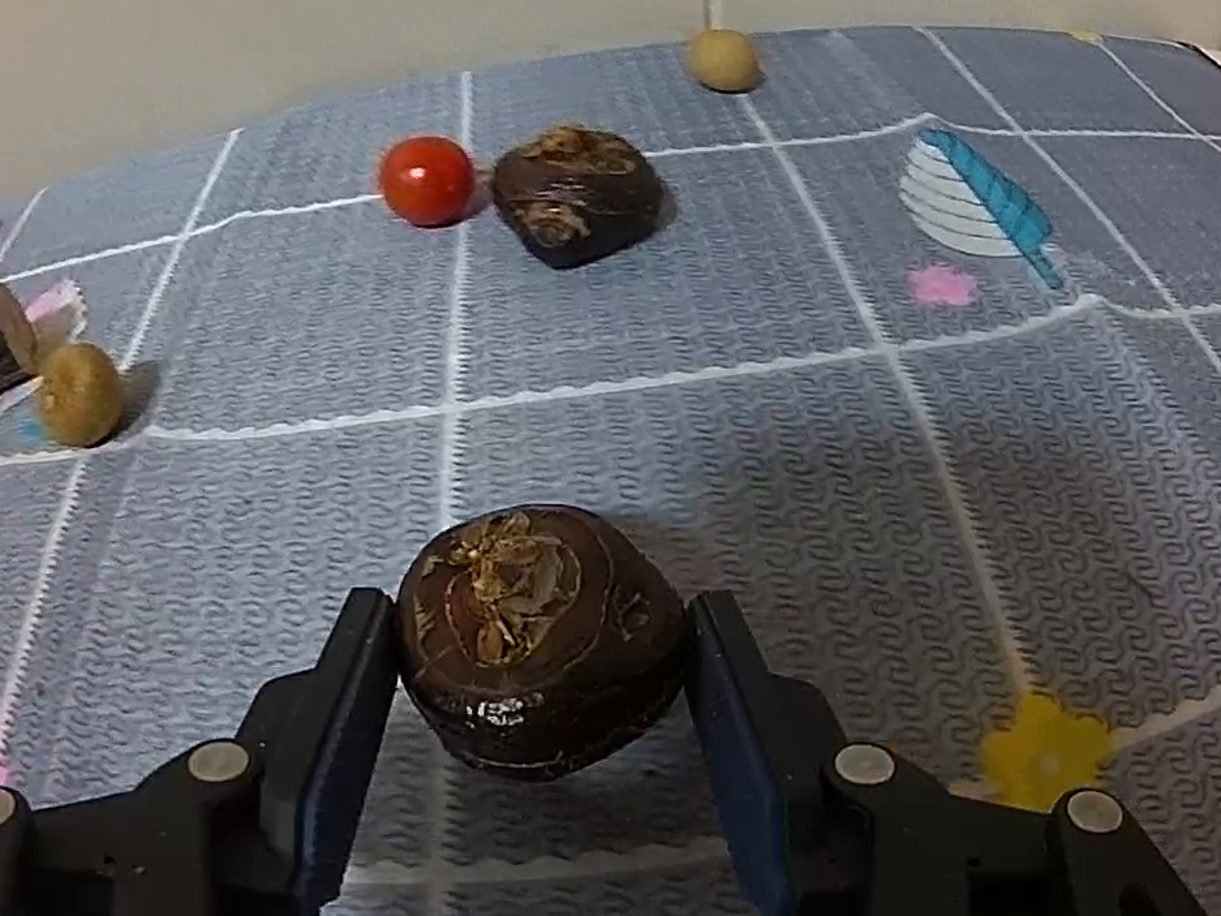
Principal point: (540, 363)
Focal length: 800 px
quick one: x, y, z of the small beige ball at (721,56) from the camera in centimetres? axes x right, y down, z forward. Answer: (6.7, -12.5, 27.0)
